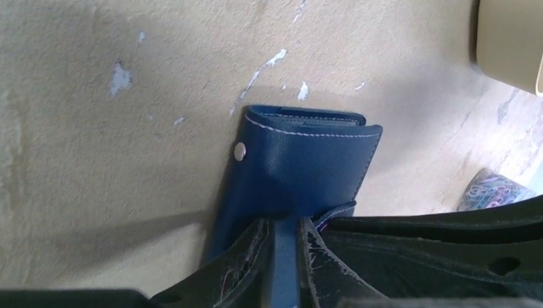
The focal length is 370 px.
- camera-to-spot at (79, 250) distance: 12.1 cm
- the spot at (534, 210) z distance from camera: 12.5 cm
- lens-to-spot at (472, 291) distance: 11.1 cm
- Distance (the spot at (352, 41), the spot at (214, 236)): 9.9 cm
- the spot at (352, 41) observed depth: 15.5 cm
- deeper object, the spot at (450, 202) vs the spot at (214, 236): the spot at (450, 202)
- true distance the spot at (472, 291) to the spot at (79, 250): 12.4 cm
